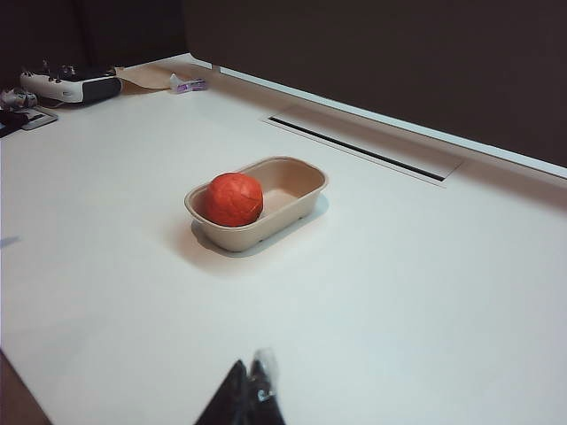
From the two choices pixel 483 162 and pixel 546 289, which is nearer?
pixel 546 289

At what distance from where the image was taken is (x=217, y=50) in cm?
102.6

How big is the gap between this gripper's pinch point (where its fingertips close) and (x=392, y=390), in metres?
0.29

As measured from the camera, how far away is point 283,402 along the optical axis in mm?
336

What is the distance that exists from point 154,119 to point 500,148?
0.65 metres

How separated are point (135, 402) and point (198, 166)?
40.8 cm

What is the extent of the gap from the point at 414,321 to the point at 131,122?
2.176 feet

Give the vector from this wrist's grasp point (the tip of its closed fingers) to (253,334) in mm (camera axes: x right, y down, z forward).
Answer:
(-25, 82, 296)

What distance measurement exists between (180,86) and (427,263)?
2.377 ft

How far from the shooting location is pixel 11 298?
0.42 metres

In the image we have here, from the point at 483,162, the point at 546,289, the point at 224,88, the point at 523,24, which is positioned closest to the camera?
the point at 546,289

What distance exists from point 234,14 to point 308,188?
0.57m

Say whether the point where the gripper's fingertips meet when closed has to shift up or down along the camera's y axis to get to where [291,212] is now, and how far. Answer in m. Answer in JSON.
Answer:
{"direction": "up", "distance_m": 0.036}

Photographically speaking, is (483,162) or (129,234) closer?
(129,234)

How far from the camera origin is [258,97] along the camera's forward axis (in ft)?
3.07

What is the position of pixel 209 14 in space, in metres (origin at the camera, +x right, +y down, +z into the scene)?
(-0.191, -0.476, 0.979)

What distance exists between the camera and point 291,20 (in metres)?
0.83

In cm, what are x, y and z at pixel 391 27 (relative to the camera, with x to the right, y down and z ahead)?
(17.8, -31.9, 70.2)

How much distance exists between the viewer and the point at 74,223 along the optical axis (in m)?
0.53

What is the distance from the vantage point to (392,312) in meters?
0.41

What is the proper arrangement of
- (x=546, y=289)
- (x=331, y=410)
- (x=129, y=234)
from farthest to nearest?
1. (x=129, y=234)
2. (x=546, y=289)
3. (x=331, y=410)

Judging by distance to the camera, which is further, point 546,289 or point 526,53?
point 526,53

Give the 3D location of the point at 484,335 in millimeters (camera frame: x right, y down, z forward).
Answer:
(191, 121, 395)

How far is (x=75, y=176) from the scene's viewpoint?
0.63 metres

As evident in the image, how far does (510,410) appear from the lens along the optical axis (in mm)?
334

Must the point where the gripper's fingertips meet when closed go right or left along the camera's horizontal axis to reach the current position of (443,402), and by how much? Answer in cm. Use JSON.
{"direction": "right", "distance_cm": 13.8}

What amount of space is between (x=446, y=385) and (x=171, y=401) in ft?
0.77
